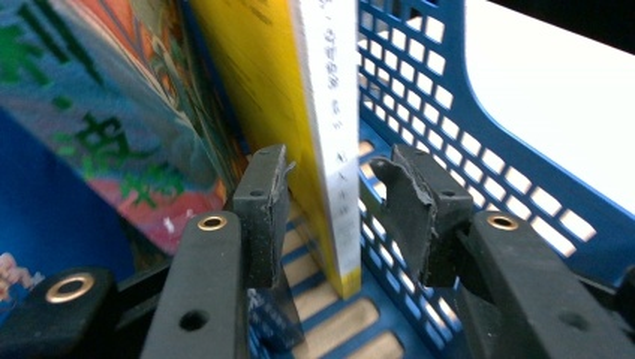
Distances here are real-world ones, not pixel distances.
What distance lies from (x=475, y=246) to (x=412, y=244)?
2.4 cm

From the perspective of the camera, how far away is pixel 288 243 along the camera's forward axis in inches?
9.57

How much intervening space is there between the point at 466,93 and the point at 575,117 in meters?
0.191

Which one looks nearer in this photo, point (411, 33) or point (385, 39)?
point (411, 33)

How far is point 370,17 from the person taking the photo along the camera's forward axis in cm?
24.3

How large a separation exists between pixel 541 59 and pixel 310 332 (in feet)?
1.218

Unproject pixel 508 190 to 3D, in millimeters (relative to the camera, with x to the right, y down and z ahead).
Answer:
(111, 6, 189)

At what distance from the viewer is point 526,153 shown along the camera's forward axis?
167mm

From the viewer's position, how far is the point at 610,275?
0.140 m

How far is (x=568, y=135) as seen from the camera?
285 mm

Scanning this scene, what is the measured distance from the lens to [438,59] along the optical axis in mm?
374

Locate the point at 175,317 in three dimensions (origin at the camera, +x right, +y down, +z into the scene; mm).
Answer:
(-21, 20, 47)

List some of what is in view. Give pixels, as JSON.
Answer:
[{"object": "yellow book", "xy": [303, 127]}]

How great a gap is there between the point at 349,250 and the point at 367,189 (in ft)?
0.110

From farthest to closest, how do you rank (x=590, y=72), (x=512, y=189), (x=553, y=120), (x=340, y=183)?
(x=590, y=72) > (x=553, y=120) > (x=512, y=189) > (x=340, y=183)

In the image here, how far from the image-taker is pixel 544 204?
0.808ft

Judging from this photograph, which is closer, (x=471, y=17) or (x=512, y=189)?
(x=512, y=189)

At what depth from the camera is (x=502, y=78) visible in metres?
0.341
